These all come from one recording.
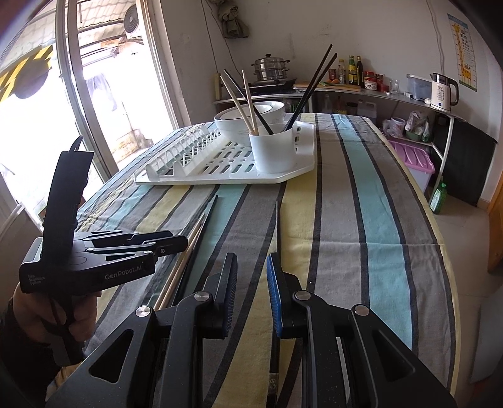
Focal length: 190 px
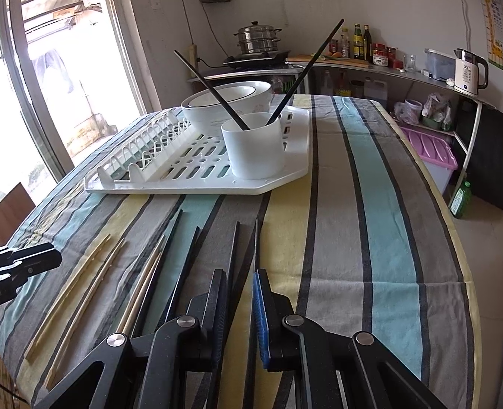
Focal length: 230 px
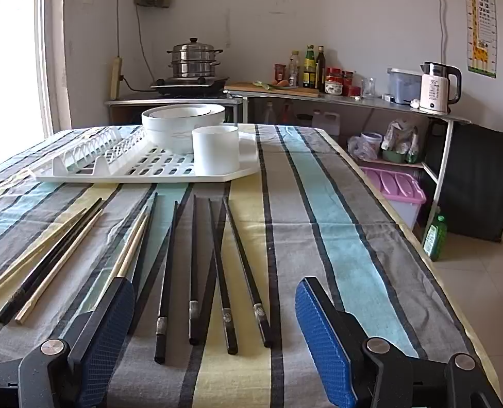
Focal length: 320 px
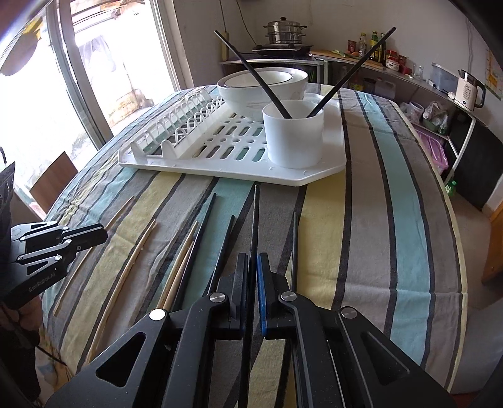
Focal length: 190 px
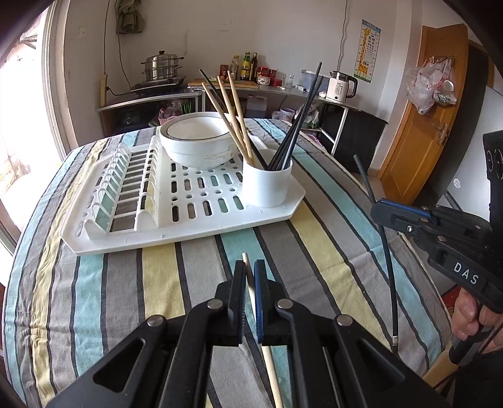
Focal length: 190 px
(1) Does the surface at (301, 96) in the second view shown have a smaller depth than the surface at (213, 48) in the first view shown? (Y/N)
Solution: Y.
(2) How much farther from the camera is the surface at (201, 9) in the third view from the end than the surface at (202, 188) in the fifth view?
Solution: 135.3 centimeters.
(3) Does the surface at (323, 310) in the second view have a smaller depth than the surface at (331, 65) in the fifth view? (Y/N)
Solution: Y.
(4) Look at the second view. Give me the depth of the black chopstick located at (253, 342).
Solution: 13.9 centimeters.
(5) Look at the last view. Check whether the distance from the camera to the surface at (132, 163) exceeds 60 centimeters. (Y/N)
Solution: N.
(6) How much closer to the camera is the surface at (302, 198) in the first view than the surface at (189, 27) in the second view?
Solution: 89.4 centimeters.
